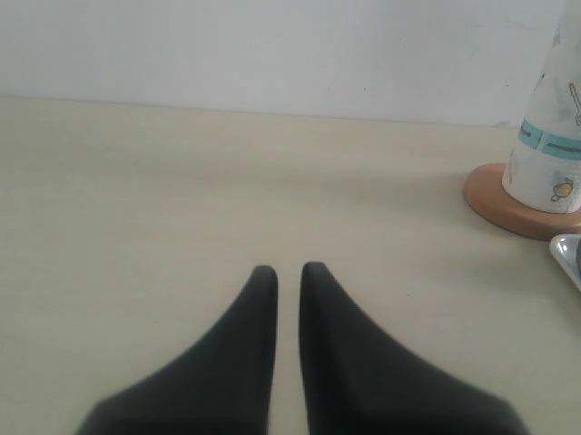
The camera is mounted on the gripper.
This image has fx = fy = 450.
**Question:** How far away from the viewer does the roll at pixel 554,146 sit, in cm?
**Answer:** 42.9

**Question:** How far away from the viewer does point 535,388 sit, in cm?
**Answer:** 31.3

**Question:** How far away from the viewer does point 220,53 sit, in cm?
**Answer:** 62.9

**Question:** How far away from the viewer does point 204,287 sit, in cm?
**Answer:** 36.9

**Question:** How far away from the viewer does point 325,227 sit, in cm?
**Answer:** 45.3

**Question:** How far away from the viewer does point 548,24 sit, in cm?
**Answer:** 60.7

